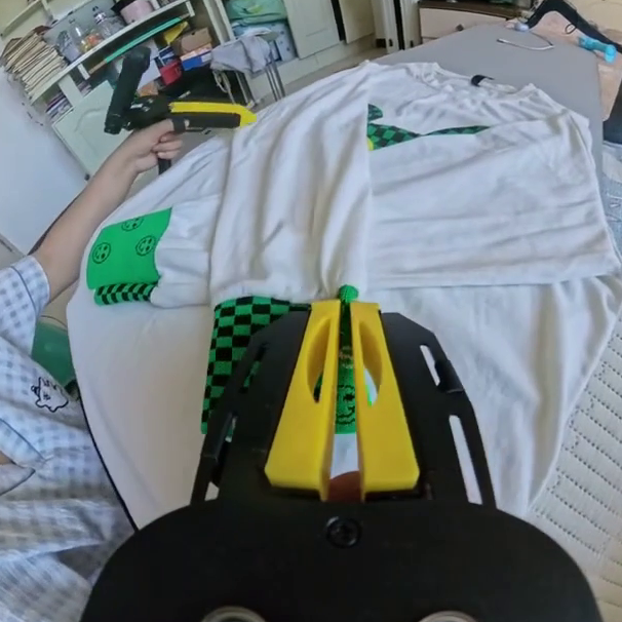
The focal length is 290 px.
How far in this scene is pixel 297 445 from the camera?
66mm

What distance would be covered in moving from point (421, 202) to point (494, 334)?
0.390 ft

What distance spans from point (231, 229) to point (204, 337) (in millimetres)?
91

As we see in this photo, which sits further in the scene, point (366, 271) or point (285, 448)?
point (366, 271)

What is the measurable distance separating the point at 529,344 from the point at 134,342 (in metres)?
0.29

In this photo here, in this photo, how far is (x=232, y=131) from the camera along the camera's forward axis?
35.9 centimetres

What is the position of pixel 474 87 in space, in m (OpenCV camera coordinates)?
(0.235, -0.337, 0.312)

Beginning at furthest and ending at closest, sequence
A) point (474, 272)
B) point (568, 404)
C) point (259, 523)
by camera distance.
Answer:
1. point (474, 272)
2. point (568, 404)
3. point (259, 523)

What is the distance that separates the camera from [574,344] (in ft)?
0.44

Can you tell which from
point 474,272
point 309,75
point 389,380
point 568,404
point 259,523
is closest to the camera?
point 259,523

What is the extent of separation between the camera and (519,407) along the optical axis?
131mm

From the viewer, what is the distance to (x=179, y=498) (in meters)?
0.16

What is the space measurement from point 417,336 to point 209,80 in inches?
80.86

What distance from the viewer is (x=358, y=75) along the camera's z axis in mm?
380

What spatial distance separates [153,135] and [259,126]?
14.4 cm

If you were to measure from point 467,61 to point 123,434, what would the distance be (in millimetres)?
750

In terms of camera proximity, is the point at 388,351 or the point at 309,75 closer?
the point at 388,351

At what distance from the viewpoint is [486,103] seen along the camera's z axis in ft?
0.93

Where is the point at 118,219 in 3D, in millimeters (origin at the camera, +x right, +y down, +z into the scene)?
(-252, -116, 324)

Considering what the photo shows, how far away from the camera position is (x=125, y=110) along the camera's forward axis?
11.23 inches

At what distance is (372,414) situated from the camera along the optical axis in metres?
0.07

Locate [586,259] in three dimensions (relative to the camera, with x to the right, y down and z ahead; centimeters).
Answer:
(19.4, -3.7, 14.5)

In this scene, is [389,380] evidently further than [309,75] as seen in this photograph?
No
